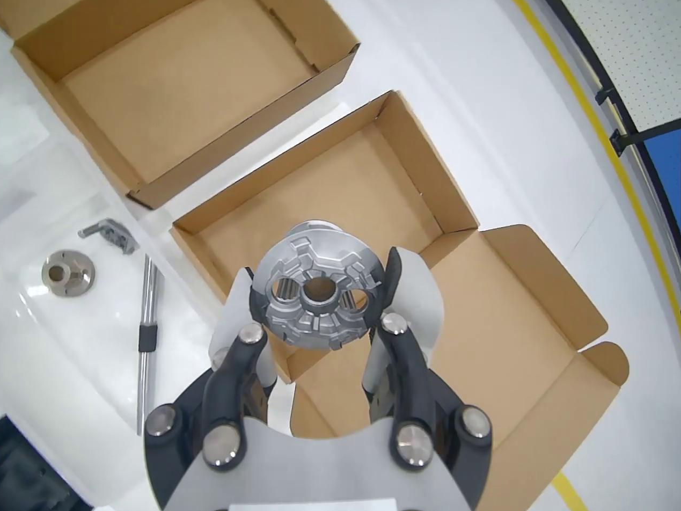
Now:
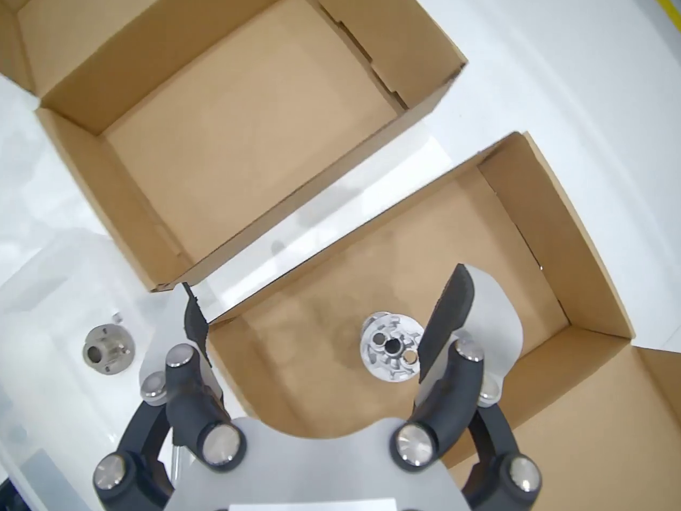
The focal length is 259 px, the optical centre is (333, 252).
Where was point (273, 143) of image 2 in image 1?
[220, 96]
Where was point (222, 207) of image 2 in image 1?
[176, 145]
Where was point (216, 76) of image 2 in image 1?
[168, 40]
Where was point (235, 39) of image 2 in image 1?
[185, 13]
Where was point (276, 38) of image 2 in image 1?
[219, 16]
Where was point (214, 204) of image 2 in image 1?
[169, 142]
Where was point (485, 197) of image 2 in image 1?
[381, 144]
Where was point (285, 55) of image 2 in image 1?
[227, 30]
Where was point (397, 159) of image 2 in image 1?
[318, 115]
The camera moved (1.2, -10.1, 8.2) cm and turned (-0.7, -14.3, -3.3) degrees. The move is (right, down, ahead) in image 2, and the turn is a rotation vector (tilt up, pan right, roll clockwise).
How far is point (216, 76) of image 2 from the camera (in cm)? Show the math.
In image 1: (168, 40)
Lens distortion: too large to triangulate
Estimated depth ≈ 27.0 cm
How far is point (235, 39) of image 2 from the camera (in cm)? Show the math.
In image 1: (185, 13)
Lens distortion: too large to triangulate
Estimated depth ≈ 27.0 cm
